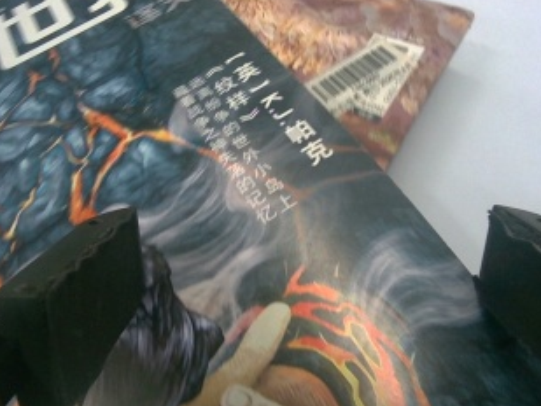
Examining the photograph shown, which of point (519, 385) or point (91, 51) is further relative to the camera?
point (91, 51)

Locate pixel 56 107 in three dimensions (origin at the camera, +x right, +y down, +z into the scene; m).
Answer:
(-0.081, -0.036, 0.145)

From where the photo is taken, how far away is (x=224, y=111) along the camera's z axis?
12.0 centimetres

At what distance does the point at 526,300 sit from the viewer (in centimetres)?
7.1

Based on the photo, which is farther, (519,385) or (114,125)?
(114,125)

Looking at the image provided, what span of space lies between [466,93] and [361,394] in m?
0.128

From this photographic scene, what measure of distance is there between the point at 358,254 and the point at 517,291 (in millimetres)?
32

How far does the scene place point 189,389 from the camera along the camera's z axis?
0.081 meters

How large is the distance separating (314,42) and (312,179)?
7.1 cm

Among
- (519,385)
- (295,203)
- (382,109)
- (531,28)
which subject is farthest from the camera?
(531,28)

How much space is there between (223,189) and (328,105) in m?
0.048

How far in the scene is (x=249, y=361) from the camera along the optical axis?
0.266 feet

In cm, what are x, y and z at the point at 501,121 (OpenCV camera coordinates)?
(8.8, -3.1, 14.2)

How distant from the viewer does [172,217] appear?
0.101 meters

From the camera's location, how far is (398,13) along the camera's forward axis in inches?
5.67

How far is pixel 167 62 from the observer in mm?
144

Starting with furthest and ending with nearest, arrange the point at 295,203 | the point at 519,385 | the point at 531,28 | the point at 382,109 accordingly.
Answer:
the point at 531,28, the point at 382,109, the point at 295,203, the point at 519,385

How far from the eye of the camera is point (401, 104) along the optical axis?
0.124 m

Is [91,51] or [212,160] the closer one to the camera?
[212,160]

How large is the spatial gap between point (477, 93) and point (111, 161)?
0.458ft

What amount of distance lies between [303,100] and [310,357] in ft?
0.237

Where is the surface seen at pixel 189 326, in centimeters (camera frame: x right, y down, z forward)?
(-1.8, 2.8, 8.7)

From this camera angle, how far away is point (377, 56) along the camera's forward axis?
136 mm
